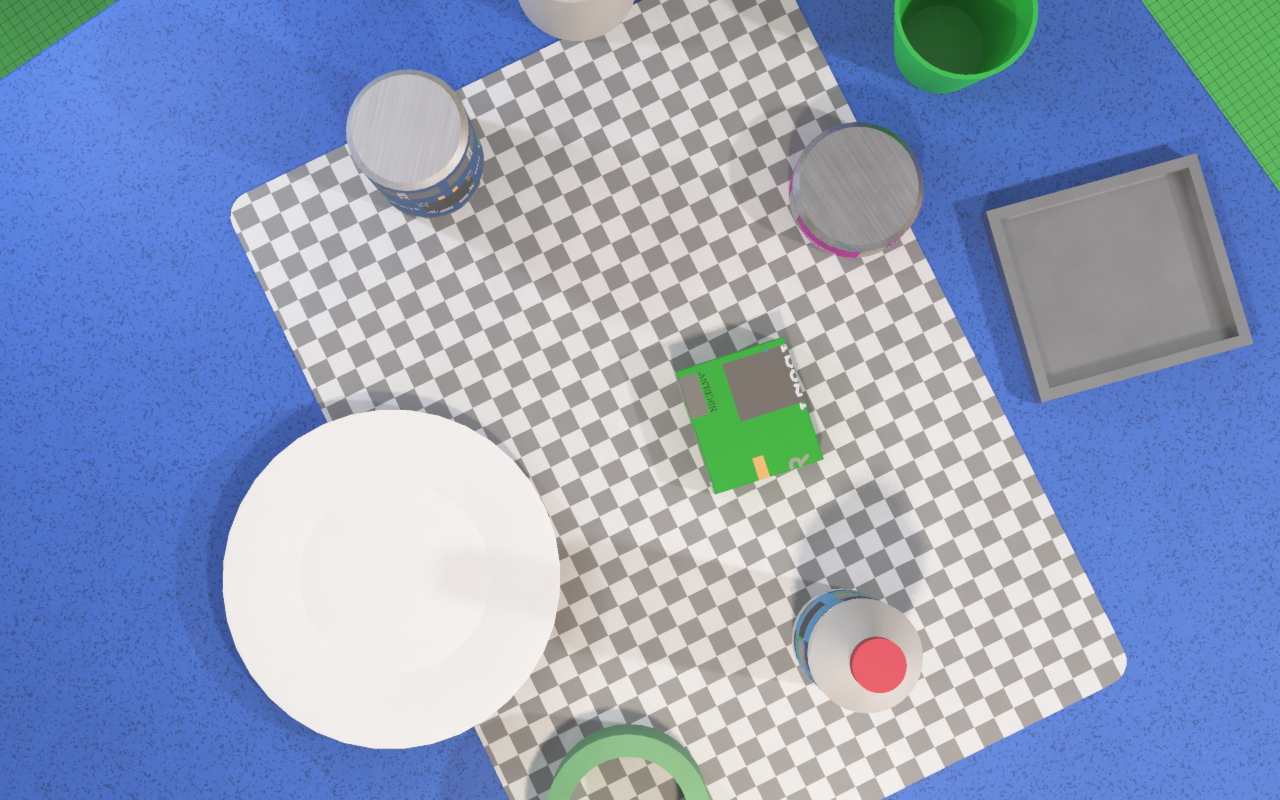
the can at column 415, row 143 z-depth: 39.7 inches
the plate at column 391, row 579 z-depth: 43.3 inches
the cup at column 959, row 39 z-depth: 44.2 inches
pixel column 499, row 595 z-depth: 43.2 inches
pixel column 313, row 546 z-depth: 43.4 inches
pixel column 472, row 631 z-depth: 43.2 inches
